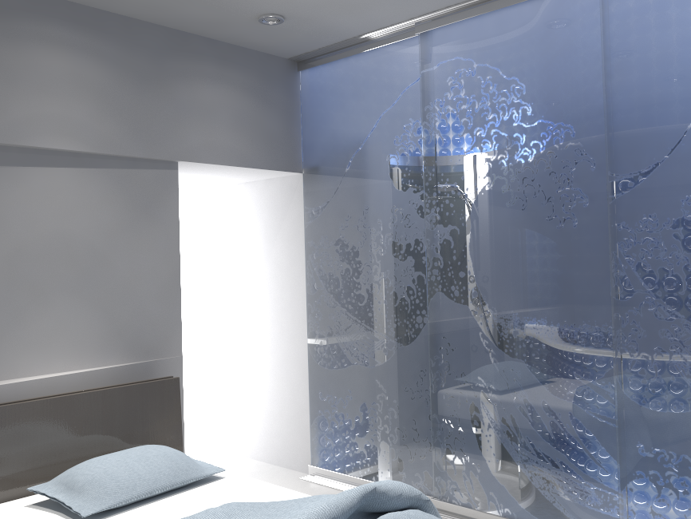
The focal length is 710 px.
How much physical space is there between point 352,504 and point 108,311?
1.86m

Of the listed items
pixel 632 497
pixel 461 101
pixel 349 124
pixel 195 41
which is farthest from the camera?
pixel 349 124

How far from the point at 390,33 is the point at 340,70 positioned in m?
0.45

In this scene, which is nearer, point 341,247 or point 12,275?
point 12,275

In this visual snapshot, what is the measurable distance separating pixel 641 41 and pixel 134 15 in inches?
100

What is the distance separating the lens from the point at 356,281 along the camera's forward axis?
437cm

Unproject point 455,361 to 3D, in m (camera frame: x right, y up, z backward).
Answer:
(0.59, -0.55, -3.84)

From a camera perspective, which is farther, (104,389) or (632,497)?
(104,389)

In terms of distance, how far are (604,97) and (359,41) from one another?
1.66 meters

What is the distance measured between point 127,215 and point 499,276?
1995mm

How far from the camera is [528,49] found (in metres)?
3.48

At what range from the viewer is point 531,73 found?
3.47 metres

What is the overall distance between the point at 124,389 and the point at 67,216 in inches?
35.7

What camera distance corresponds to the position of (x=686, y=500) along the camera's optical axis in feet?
9.82

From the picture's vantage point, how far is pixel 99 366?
3.67 metres

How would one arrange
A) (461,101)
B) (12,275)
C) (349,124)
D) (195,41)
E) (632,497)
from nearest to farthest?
1. (632,497)
2. (12,275)
3. (461,101)
4. (195,41)
5. (349,124)

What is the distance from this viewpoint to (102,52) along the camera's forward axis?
3.66m

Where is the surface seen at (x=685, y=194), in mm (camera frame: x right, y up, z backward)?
(1436, 275, -2964)

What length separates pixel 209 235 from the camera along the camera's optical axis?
215 inches

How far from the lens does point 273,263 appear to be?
195 inches

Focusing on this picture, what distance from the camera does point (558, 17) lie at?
3.37 metres

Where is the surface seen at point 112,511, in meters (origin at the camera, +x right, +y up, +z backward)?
(-0.94, -1.02, -2.91)
